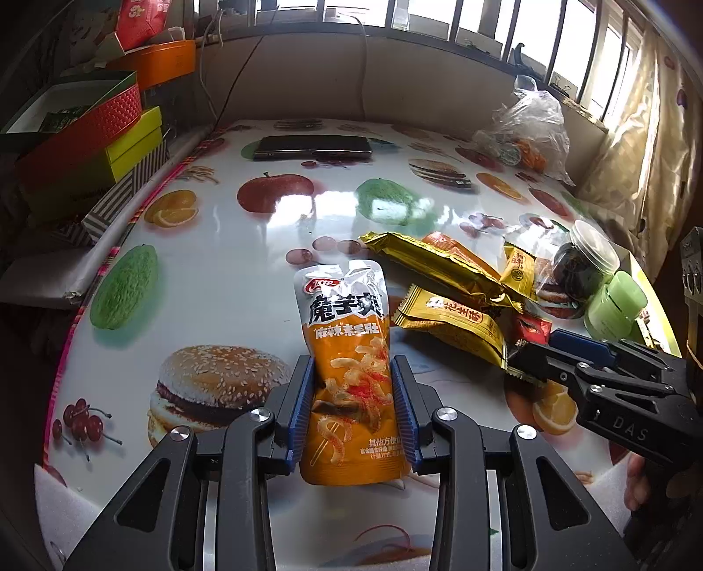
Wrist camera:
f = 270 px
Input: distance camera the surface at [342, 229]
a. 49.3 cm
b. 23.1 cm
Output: b
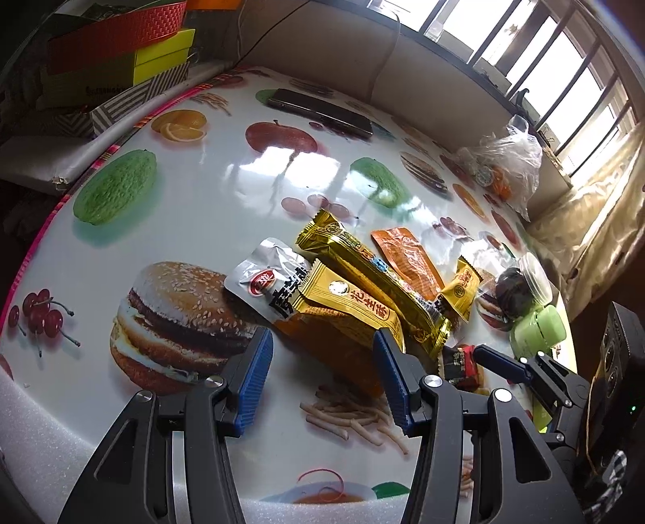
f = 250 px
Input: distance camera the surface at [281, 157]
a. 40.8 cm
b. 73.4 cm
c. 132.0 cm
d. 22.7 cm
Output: d
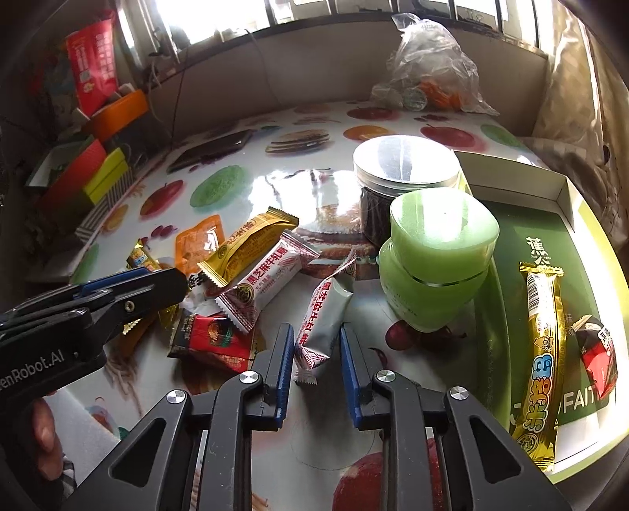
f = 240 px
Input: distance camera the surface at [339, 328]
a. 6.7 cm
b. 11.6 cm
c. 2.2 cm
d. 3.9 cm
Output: b
